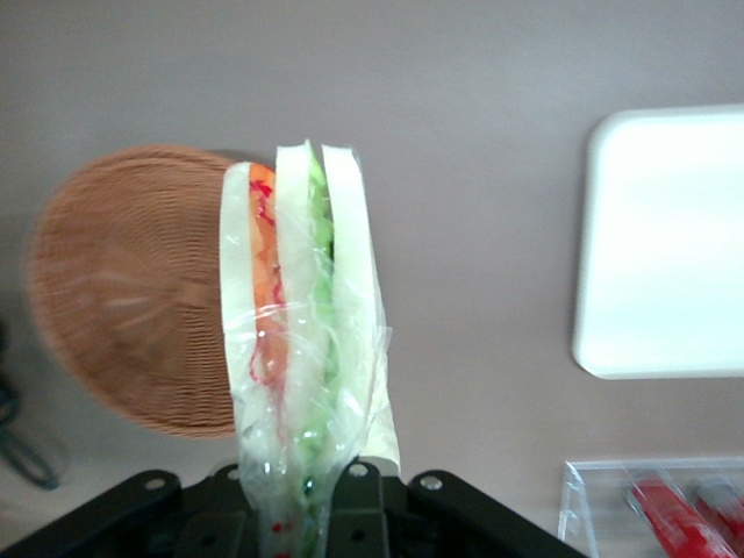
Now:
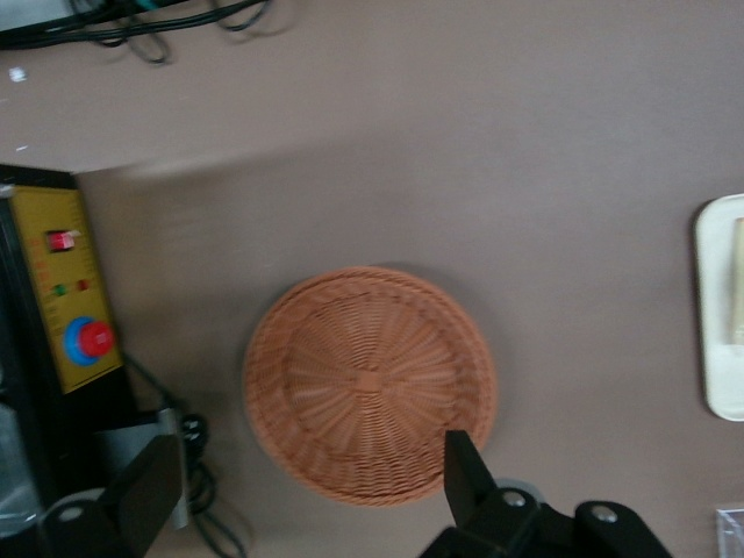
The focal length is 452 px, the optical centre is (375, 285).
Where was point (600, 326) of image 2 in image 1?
[470, 256]
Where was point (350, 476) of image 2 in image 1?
[168, 401]
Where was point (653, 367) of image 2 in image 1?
[523, 310]
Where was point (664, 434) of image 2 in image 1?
[525, 383]
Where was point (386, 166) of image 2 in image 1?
[225, 19]
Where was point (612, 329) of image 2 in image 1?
[483, 261]
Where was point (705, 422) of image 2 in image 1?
[568, 374]
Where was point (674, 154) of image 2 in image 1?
[581, 51]
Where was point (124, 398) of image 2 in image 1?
out of view
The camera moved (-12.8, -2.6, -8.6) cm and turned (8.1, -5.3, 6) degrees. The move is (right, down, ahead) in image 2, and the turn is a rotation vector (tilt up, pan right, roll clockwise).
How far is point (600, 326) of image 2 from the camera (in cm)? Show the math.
Match in image 1: (470, 256)
Lens distortion: small
Without the rotation = (470, 256) rotated by (-8.1, 5.3, -6) degrees = (514, 308)
Shift in x = 514 − 600 = -86 px
Pixels from centre = 514 − 375 = 139 px
Depth = (focal length × move right − pixels from centre × move ahead) / shift = (452 × (-12.8) − 139 × (-8.6)) / (-86) = (-5785.6 − (-1195.4)) / (-86) = -4590.2 / (-86) = 53.4 cm
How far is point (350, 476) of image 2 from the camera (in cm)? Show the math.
Match in image 1: (168, 401)
Lens distortion: small
Without the rotation = (168, 401) rotated by (-8.1, 5.3, -6) degrees = (224, 486)
Shift in x = 224 − 350 = -126 px
Pixels from centre = 224 − 375 = -151 px
Depth = (focal length × move right − pixels from centre × move ahead) / shift = (452 × (-12.8) − (-151) × (-8.6)) / (-126) = (-5785.6 − 1298.6) / (-126) = -7084.2 / (-126) = 56.2 cm
